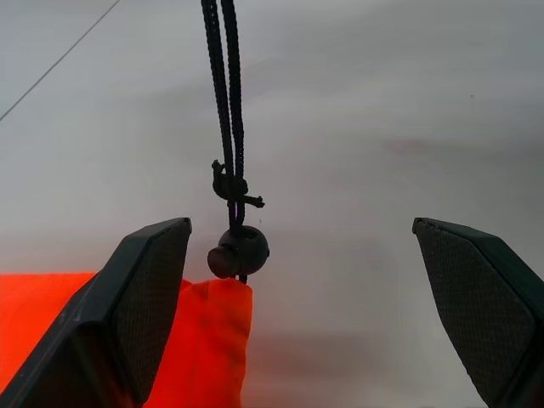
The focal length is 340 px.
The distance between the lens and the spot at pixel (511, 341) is 6.2 centimetres.
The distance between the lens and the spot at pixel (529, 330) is 5.9 centimetres.
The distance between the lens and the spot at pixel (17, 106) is 27.2 centimetres.
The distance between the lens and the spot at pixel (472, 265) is 7.4 centimetres.
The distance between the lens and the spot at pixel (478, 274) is 7.2 centimetres.
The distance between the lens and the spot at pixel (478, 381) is 7.1 centimetres.
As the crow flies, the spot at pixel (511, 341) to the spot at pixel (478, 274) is 1.4 centimetres.
